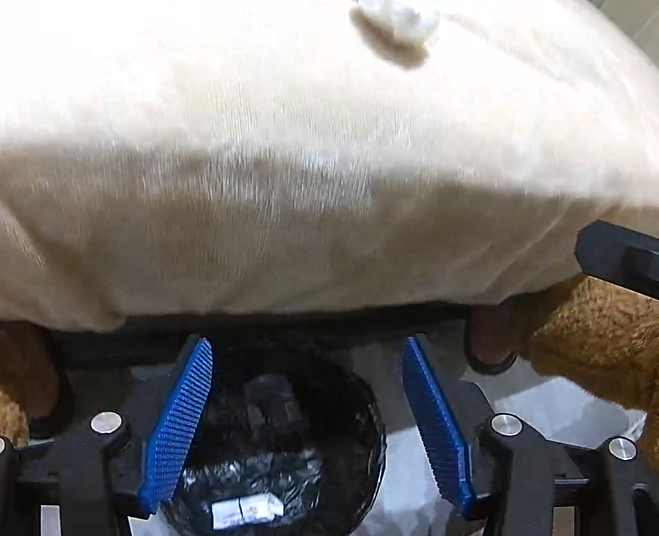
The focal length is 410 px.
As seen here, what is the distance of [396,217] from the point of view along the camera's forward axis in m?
0.21

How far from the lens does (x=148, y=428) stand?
0.08m

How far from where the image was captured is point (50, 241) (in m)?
0.15

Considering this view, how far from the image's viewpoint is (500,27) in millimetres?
288

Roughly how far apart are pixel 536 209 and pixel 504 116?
0.06 meters

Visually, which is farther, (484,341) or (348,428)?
(484,341)

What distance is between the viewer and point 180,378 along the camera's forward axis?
9.4cm

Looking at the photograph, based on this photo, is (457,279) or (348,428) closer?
(457,279)

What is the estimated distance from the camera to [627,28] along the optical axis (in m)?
1.09

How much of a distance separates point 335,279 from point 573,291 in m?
0.27

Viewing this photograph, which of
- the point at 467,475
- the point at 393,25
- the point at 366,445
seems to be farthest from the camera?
the point at 366,445

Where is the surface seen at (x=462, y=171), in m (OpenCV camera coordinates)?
(0.069, -0.048, 0.202)

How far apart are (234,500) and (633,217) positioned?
537mm

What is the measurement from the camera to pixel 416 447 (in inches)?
23.37

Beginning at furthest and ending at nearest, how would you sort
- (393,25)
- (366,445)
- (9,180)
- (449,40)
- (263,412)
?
(263,412)
(366,445)
(449,40)
(393,25)
(9,180)

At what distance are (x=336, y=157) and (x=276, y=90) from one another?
0.04 meters

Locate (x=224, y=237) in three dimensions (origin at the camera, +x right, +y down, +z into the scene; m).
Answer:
(-0.048, -0.014, 0.184)

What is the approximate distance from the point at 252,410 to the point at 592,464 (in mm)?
480

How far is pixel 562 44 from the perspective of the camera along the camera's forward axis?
33.0 cm

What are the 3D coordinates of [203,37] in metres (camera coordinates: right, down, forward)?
(-0.055, -0.101, 0.156)

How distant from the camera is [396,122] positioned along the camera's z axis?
185mm

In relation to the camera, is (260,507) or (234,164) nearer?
(234,164)

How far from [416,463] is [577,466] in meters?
0.58
